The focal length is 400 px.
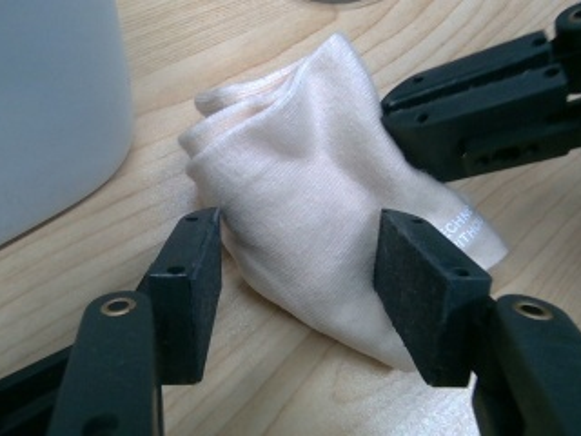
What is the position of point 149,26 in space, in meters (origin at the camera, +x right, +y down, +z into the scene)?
(-0.059, -0.080, 0.161)

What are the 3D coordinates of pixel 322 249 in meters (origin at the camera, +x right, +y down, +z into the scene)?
(0.007, 0.007, 0.091)

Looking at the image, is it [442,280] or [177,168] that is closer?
[442,280]

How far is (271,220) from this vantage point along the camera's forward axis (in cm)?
8.8

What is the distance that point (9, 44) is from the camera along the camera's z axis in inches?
2.57

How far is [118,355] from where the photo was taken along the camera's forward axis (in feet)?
0.174

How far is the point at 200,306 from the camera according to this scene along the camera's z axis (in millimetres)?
72

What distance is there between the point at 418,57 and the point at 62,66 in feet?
0.497

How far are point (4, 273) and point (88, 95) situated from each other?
5.8 centimetres

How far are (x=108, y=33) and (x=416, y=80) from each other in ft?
0.259

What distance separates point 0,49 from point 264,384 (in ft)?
0.311

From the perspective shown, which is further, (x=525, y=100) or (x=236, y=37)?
(x=236, y=37)

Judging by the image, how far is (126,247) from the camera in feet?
0.378

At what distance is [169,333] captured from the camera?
6.8 cm

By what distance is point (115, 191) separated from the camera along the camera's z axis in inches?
4.85

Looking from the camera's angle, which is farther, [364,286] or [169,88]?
[169,88]

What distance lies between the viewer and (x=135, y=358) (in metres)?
0.053

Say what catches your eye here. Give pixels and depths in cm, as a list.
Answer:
- cloth (313, 198): 9.2 cm
